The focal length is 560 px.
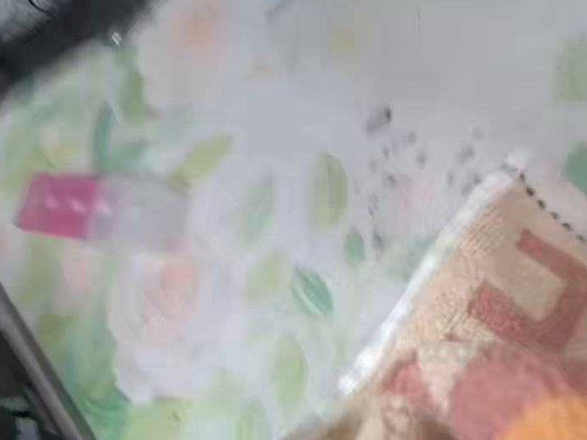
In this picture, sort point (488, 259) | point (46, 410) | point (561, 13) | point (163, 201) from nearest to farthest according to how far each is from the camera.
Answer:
point (488, 259) < point (561, 13) < point (163, 201) < point (46, 410)

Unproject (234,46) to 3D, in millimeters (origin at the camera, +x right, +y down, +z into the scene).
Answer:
(-34, -107, 403)

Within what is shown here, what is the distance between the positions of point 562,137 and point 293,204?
0.503 feet

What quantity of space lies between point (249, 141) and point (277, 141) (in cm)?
2.3

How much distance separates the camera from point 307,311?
0.302 m

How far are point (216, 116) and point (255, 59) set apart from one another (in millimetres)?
42

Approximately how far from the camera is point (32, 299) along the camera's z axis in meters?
0.458

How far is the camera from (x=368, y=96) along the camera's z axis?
31.8 cm

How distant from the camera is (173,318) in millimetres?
363

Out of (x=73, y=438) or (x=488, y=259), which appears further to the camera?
(x=73, y=438)

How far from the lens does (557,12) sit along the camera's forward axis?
0.260 m

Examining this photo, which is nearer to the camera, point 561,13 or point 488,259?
point 488,259

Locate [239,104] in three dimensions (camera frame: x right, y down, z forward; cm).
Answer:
(-2.9, -6.8, 38.3)

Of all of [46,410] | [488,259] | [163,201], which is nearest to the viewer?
[488,259]

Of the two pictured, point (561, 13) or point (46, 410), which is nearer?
point (561, 13)

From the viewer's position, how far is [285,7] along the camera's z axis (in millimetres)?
383

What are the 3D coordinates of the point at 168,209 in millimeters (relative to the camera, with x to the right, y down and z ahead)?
(-72, -4, 381)

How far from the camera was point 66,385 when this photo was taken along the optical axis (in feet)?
1.334

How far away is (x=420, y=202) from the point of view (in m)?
0.277

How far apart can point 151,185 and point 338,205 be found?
0.428ft

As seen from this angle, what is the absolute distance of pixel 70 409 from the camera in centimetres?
39.6

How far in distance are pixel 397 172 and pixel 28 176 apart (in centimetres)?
34.0

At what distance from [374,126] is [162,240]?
6.15 inches
